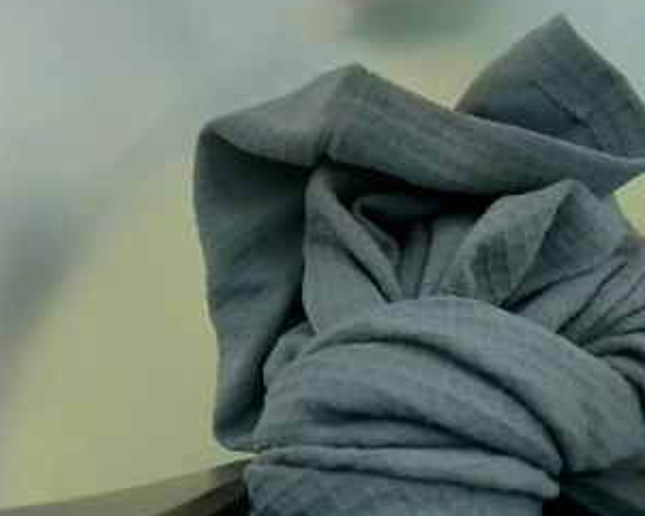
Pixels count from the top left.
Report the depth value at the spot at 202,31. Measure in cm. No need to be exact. Estimated at 91 cm.
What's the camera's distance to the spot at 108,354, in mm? Around 443 mm.
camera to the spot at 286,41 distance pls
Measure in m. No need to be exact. Depth: 0.69 m.
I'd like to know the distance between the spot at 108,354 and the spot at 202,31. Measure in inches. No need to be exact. That's roughly 37 in.
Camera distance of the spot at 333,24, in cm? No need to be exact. Looks like 57 cm.
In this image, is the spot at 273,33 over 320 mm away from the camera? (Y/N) Y.
